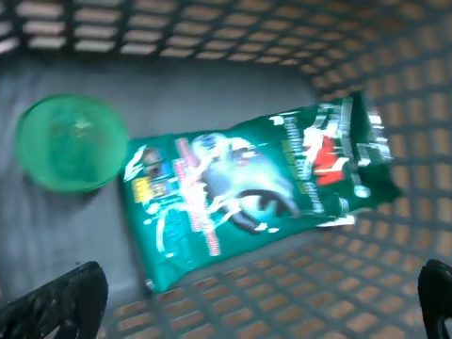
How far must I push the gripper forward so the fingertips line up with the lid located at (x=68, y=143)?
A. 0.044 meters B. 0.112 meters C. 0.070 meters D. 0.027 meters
B. 0.112 meters
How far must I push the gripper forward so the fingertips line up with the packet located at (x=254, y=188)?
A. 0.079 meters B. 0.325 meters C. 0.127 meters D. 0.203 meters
D. 0.203 meters
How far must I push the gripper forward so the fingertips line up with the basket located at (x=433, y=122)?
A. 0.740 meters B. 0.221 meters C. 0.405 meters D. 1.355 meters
B. 0.221 meters
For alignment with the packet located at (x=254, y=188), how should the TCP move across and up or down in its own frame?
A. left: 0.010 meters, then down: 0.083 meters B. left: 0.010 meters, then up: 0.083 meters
A. left: 0.010 meters, then down: 0.083 meters
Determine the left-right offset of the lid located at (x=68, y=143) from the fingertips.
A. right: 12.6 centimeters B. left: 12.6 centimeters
B. left: 12.6 centimeters
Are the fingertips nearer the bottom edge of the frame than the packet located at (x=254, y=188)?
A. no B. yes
B. yes
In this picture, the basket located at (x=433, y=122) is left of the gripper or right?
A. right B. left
A. right
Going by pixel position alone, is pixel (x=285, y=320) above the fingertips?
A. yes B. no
B. no
